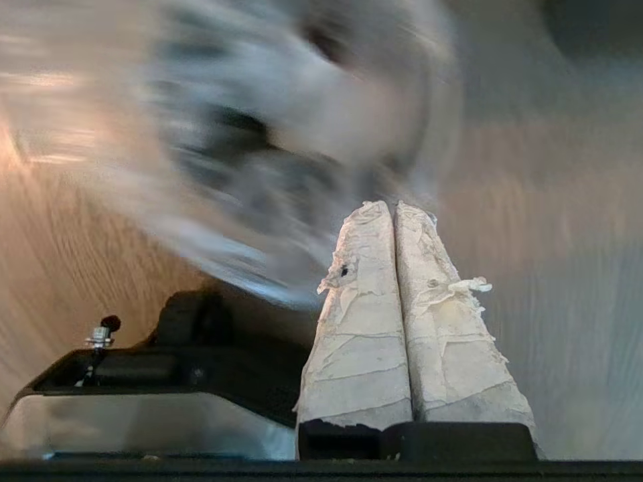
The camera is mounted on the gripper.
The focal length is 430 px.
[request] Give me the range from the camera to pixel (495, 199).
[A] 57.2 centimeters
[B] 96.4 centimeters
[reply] A
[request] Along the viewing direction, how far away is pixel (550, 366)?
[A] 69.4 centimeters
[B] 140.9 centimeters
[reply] A
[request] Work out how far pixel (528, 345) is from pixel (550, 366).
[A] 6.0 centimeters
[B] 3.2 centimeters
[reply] A
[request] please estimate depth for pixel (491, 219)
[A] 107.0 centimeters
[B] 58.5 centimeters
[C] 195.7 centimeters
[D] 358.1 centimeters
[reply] B
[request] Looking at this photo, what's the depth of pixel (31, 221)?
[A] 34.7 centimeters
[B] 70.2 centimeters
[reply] B
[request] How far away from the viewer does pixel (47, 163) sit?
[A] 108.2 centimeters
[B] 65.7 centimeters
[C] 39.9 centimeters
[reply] B
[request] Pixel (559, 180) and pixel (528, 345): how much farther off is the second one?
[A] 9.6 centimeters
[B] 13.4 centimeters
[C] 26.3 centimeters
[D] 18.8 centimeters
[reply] B
